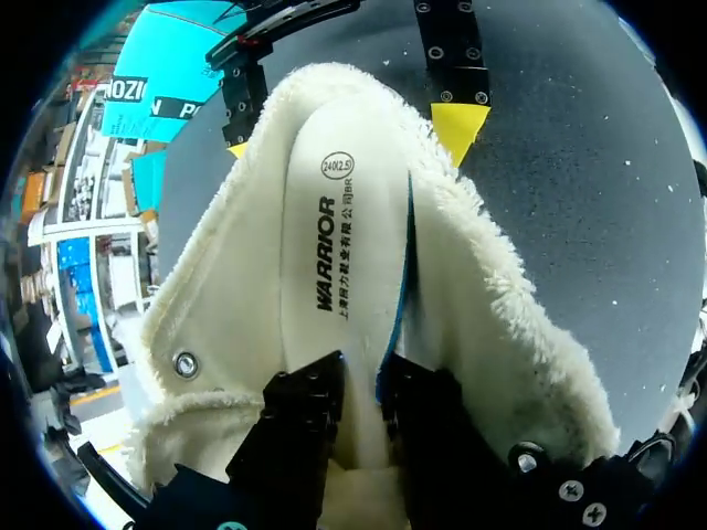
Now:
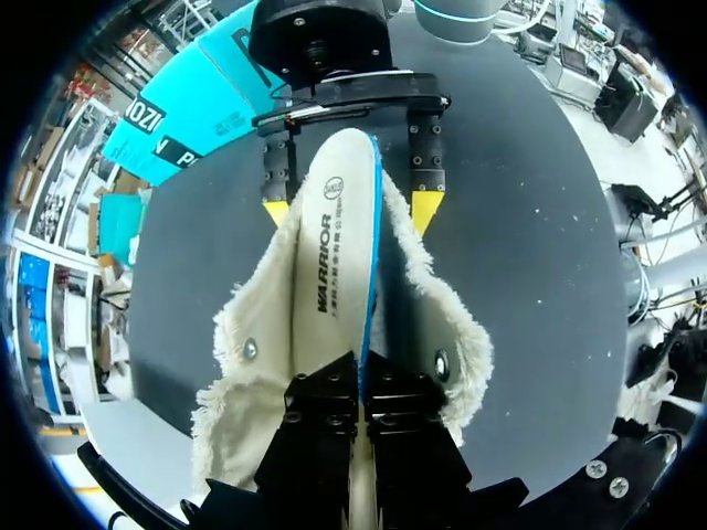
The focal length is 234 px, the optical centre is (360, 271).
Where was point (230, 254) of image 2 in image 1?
hidden
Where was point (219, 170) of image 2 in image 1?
[219, 111]
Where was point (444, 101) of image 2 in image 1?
out of view
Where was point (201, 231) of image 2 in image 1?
[206, 180]
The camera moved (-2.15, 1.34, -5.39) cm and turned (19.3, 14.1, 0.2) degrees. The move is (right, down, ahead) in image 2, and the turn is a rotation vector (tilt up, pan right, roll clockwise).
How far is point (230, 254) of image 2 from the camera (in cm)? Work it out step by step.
Same point in image 1: hidden, so can't triangulate
Estimated depth ≈ 20.2 cm
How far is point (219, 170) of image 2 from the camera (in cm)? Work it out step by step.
Same point in image 1: (219, 111)
Lens distortion: too large to triangulate
Estimated depth ≈ 23.5 cm
